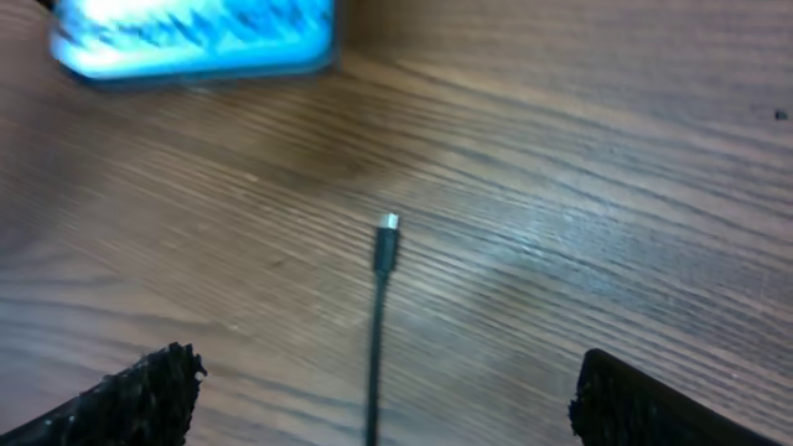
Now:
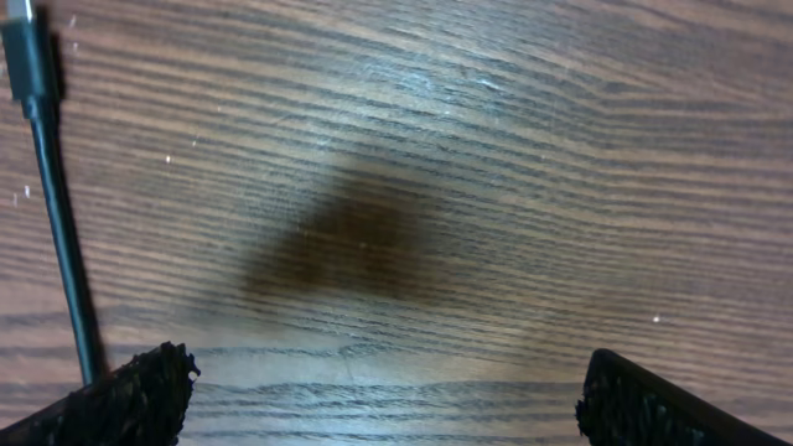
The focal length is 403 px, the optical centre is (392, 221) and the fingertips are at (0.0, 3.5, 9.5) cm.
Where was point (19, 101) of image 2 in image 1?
[373, 270]
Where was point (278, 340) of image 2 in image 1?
out of view
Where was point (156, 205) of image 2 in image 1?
[430, 346]
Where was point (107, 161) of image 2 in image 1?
[408, 312]
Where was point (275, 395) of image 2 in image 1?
out of view
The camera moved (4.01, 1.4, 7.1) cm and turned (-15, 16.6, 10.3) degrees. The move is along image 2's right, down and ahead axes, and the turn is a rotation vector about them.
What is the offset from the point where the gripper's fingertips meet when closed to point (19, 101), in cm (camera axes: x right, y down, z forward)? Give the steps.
Same point in image 1: (373, 270)
Lens distortion: small
Without the rotation = (373, 270) rotated by (15, -16.6, -10.3) degrees = (251, 177)
Parallax in x = 251 - 19 = 232 px
Pixels from centre = 251 - 392 = -141 px
Depth = (focal length · move right - pixels from centre · move ahead) / parallax = (403 · 4.01 - (-141) · 7.1) / 232 = (1616.03 - (-1001.1)) / 232 = 2617.13 / 232 = 11.3 cm
Right of the camera = (x - centre x) · depth / focal length = (19 - 392) · 11.3 / 403 = -10.5 cm
Down from the camera = (y - centre y) · depth / focal length = (101 - 221) · 11.3 / 403 = -3.4 cm
From the fingertips = (right, down, depth) - fingertips = (-10.5, -3.4, 11.3) - (0.0, 3.5, 9.5) = (-10.5, -6.9, 1.8) cm
Would closing now pinch that exact spot? no
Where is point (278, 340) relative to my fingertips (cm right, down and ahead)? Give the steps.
Same point in image 1: out of view, so can't triangulate
Depth ≈ 12.6 cm
Right of the camera = (x - centre x) · depth / focal length = (278 - 392) · 12.6 / 403 = -3.6 cm
Down from the camera = (y - centre y) · depth / focal length = (340 - 221) · 12.6 / 403 = 3.7 cm
From the fingertips = (right, down, depth) - fingertips = (-3.6, 3.7, 12.6) - (0.0, 3.5, 9.5) = (-3.6, 0.2, 3.1) cm
Would closing now pinch that exact spot? no
